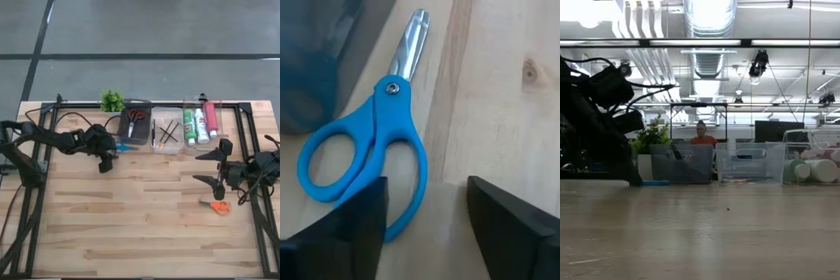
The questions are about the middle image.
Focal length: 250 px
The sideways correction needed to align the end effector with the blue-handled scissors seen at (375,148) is 2.3 centimeters to the left.
